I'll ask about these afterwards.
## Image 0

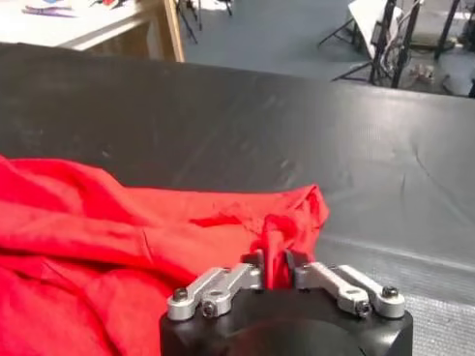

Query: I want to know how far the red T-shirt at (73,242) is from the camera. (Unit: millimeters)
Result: 256mm.
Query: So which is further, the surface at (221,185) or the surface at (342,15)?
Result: The surface at (342,15).
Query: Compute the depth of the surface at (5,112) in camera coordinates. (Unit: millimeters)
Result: 505mm.
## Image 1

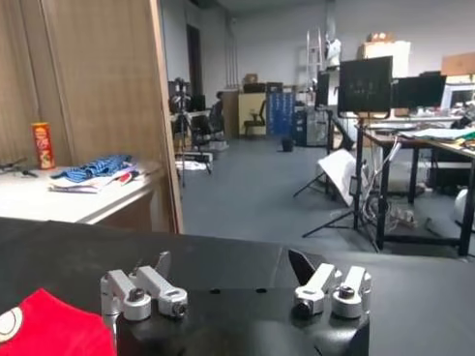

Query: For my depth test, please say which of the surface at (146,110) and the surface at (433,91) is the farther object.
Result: The surface at (433,91).
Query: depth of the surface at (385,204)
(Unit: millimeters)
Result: 2094mm.
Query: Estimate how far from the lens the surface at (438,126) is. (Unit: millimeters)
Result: 2476mm.
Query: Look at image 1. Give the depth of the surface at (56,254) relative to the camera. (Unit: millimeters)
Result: 581mm.
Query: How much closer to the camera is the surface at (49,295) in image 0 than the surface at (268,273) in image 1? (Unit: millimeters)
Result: 264mm.
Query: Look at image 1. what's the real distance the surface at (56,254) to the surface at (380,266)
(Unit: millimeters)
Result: 578mm.
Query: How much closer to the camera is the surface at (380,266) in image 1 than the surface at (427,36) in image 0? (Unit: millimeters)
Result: 2498mm.
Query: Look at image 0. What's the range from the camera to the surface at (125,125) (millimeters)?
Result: 465mm.
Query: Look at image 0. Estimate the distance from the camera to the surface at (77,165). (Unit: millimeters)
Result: 331mm.
